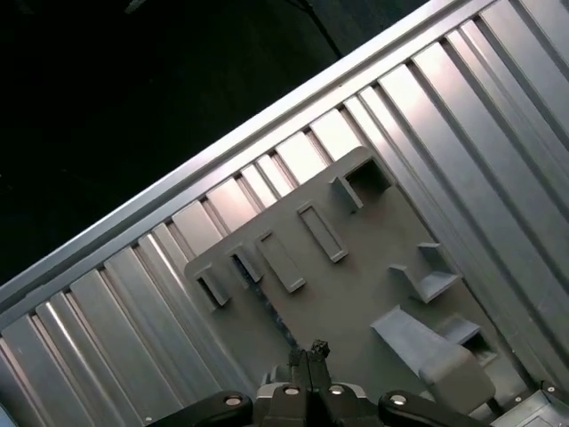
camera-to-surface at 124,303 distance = 336 millimetres
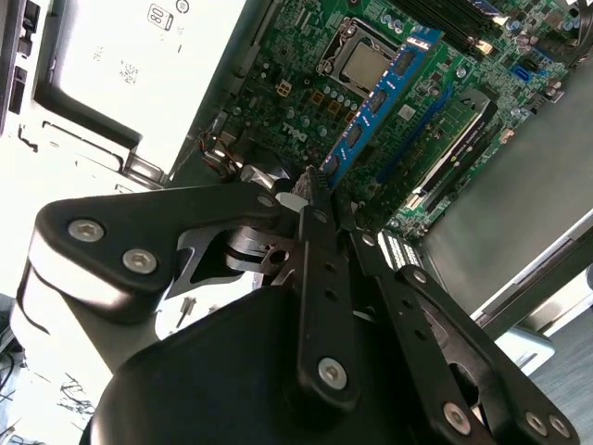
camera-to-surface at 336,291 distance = 89 millimetres
